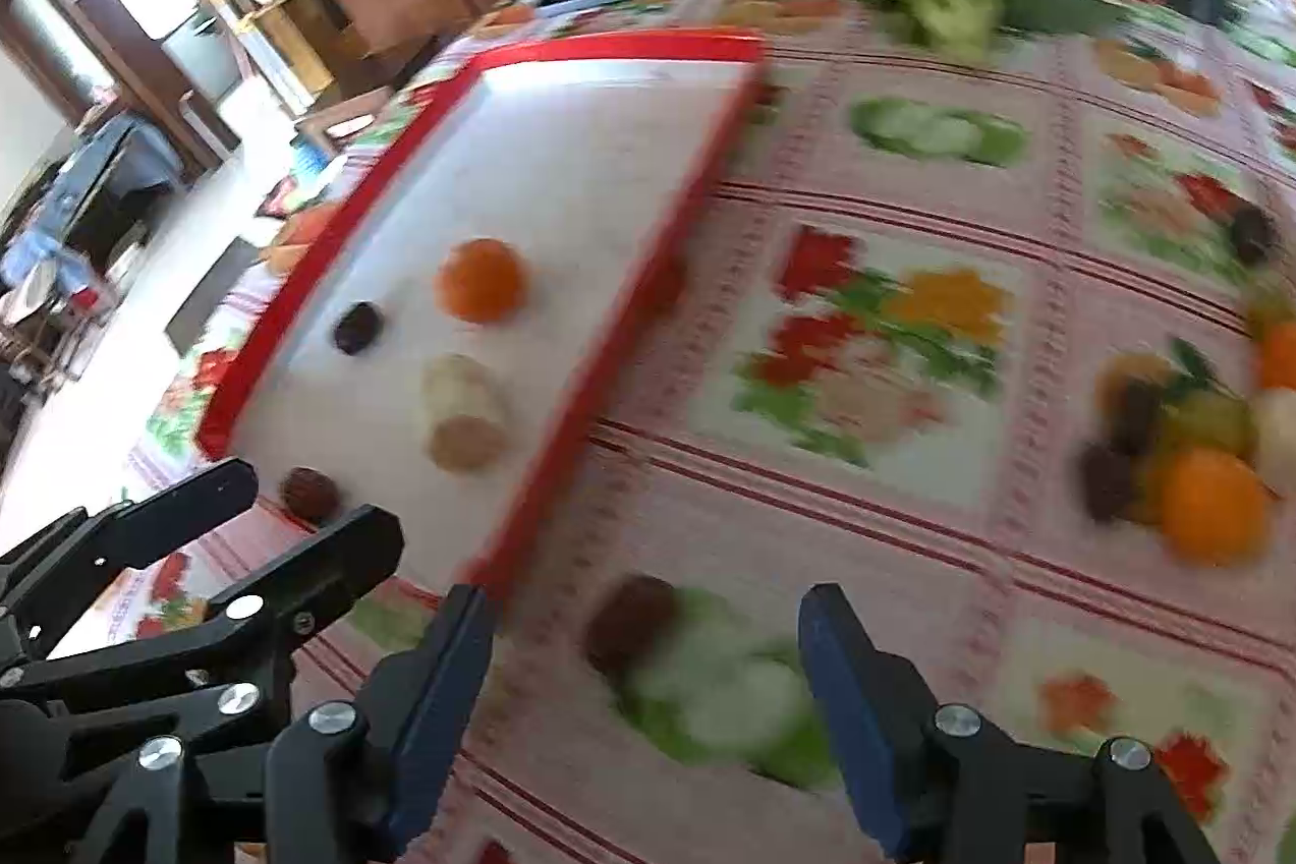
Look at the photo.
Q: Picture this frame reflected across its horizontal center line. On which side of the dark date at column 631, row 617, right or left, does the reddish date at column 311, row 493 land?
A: left
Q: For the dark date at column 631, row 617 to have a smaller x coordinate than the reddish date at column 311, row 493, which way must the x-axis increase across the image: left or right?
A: left
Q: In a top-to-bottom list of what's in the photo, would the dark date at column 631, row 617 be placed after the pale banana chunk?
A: yes
